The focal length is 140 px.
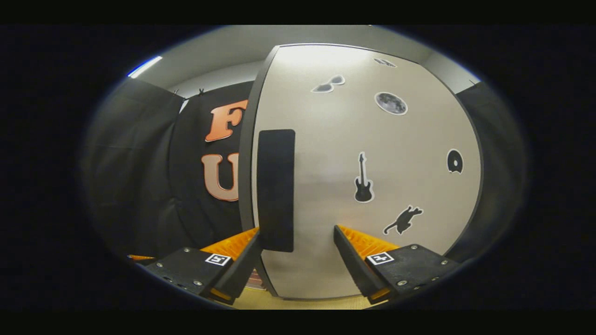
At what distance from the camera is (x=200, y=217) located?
646 mm

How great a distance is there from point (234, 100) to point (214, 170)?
1.563 feet

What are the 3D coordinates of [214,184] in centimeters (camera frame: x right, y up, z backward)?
(-46.5, -3.9, -67.6)

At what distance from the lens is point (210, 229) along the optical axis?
57.8cm

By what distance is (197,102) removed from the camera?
20.20 inches

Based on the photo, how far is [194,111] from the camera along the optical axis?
0.529 metres

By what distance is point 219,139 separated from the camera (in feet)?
2.095

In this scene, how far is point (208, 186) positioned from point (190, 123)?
448mm

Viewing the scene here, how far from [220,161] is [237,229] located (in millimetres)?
413

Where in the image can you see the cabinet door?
(367,177)

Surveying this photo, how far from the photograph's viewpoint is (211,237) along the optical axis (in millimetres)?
532

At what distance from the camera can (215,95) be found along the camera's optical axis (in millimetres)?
552

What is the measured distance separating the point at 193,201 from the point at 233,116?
59.8 cm

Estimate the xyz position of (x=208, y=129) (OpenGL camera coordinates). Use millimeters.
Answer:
(-496, 310, -602)

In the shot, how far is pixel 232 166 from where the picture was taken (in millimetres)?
705
